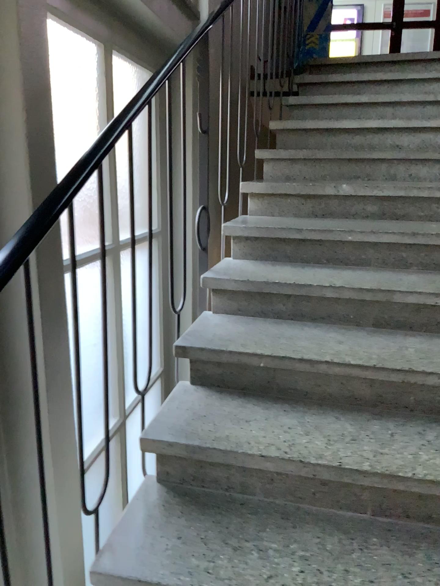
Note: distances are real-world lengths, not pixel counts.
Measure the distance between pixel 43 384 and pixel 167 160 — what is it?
1.71m

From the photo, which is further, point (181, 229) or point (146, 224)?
point (181, 229)

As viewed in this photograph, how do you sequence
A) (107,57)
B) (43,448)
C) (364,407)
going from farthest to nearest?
(107,57)
(364,407)
(43,448)

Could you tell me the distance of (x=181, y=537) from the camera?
1.23 meters

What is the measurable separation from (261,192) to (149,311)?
91cm

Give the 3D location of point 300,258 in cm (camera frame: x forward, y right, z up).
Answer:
(213, 35, 12)

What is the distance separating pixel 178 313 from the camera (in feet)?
9.92

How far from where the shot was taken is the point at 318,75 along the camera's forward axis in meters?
3.45

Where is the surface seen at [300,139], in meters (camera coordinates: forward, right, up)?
(2.83, 0.47, 0.85)

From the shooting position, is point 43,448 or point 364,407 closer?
point 43,448

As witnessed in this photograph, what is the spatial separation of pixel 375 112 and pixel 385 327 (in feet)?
5.50

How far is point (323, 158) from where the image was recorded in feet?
8.66

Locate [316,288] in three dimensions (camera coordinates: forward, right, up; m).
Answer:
(1.82, 0.36, -0.01)

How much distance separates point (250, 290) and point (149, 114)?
4.09 feet

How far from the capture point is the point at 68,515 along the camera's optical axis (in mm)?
1425

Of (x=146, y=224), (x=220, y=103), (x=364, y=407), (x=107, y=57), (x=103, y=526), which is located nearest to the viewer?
(x=364, y=407)

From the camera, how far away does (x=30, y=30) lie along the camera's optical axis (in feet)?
3.86

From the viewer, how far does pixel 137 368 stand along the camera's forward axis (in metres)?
2.49

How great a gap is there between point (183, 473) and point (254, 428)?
9.7 inches

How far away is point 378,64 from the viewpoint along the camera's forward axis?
11.1ft

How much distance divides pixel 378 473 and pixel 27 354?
0.99 m

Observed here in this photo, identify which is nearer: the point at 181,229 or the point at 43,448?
the point at 43,448

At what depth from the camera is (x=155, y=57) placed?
231cm
